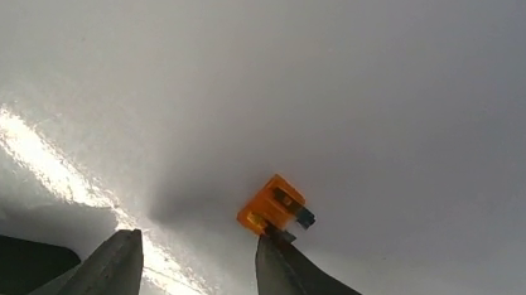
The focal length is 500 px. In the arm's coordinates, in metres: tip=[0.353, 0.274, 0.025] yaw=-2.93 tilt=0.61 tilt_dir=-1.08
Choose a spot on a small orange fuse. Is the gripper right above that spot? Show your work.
Small orange fuse: at (278, 204)
Where the gripper would land: (195, 230)
Gap right in the image ≈ 0.026 m
Gap up in the image ≈ 0.012 m
Image right, in the arm's axes = (cos(yaw), sin(yaw)) = (cos(-2.93), sin(-2.93)) = (-0.978, -0.210)
Image up, in the arm's axes = (-sin(yaw), cos(yaw)) = (0.210, -0.978)
Move = gap right × image right + gap up × image up = 0.026 × (-0.978, -0.210) + 0.012 × (0.210, -0.978) = (-0.023, -0.017) m
New position = tip + move = (0.353, 0.274) + (-0.023, -0.017) = (0.330, 0.257) m
Distance to move = √((-0.023)² + (-0.017)²) = 0.029 m
Lined up (within 0.02 m)? 0.029 ≥ 0.02, so no
